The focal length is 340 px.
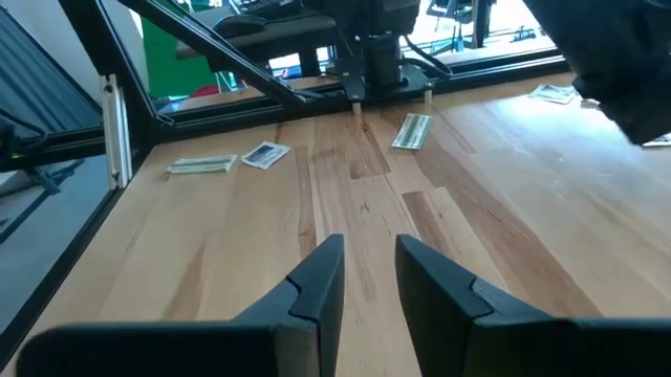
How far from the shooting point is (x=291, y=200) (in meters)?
0.352

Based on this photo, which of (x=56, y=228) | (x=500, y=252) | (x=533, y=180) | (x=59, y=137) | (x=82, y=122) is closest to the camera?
(x=500, y=252)

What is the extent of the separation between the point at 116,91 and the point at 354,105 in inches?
12.44

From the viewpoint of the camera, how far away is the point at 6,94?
2025 millimetres

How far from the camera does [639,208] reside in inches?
11.02

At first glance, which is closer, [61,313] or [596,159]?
[61,313]

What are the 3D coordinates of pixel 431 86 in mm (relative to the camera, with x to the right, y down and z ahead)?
(129, -148, 491)

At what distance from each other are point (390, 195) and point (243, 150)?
22.2 cm

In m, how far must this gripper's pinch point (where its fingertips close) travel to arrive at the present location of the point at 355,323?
0.142

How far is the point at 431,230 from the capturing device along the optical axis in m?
0.292

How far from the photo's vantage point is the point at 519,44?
61.3 centimetres

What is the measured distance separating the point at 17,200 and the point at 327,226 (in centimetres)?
257.5

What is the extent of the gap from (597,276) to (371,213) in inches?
6.96

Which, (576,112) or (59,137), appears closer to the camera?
(576,112)

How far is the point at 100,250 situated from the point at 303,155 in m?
0.234

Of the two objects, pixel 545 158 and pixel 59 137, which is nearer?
pixel 545 158

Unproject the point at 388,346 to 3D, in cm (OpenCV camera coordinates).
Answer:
(3.0, 10.0, 21.5)

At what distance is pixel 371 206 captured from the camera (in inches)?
12.92

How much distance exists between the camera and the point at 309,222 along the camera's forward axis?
32.1 centimetres

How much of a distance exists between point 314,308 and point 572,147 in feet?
1.309

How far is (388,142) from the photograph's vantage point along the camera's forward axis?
1.380 feet

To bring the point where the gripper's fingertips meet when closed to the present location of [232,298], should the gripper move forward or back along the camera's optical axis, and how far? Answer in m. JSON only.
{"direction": "forward", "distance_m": 0.151}

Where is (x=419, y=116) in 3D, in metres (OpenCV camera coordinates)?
(0.107, -0.098, 0.465)

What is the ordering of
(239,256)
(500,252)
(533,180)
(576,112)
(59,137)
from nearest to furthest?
(500,252) → (239,256) → (533,180) → (576,112) → (59,137)

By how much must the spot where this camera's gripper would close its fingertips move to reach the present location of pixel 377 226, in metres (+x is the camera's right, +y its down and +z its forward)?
(0.022, 0.015, 0.195)

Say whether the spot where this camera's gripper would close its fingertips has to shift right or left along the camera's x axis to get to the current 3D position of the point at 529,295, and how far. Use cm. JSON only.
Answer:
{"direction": "right", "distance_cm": 11.7}

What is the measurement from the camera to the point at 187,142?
499 mm
